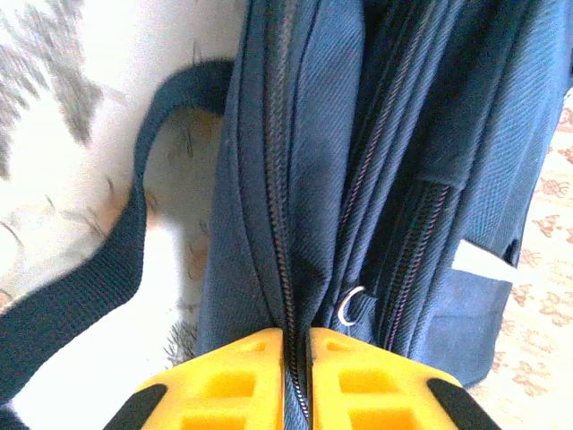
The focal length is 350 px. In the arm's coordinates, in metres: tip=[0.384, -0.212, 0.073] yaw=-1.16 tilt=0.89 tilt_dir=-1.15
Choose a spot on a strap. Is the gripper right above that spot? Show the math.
Strap: at (98, 278)
Going straight down, the gripper lands at: (172, 268)
Offset right in the image ≈ -0.025 m
Offset up in the image ≈ 0.011 m, after correcting for the viewing angle (in raw pixels, the point is below the landing spot)
Image right, in the arm's axes = (cos(yaw), sin(yaw)) = (cos(-1.16), sin(-1.16)) = (0.399, -0.917)
Image up, in the arm's axes = (-sin(yaw), cos(yaw)) = (0.917, 0.399)
Move = offset right * image right + offset up * image up = -0.025 * (0.399, -0.917) + 0.011 * (0.917, 0.399) = (0.000, 0.027) m
Target = tip + move = (0.384, -0.212) + (0.000, 0.027) = (0.384, -0.185) m
Length of the move = sqrt(0.000^2 + 0.027^2) = 0.027 m
Lined up (within 0.02 m)? 0.027 >= 0.02, so no
